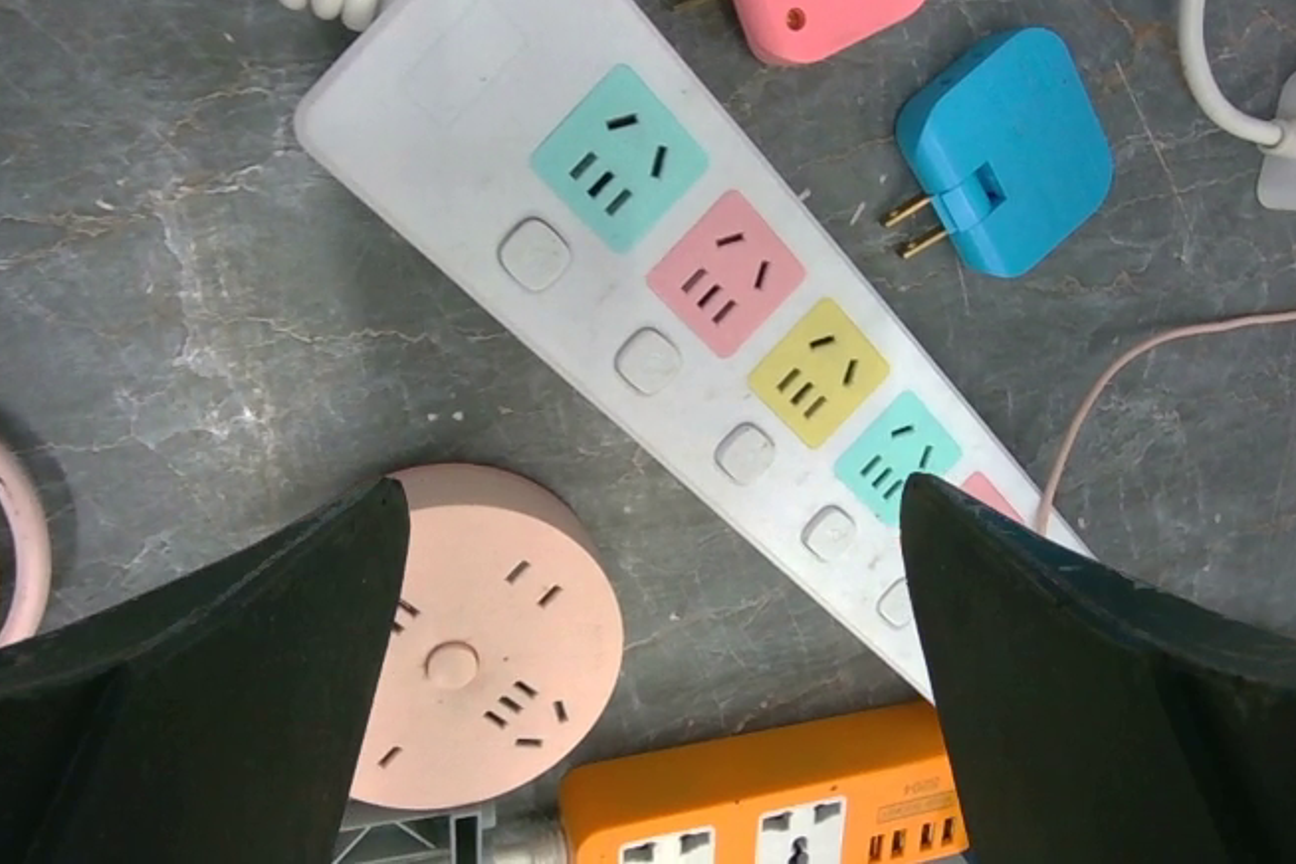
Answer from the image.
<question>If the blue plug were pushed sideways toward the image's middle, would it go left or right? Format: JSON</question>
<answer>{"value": "left"}</answer>
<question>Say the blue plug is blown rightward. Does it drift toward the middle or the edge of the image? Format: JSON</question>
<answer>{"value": "the edge"}</answer>
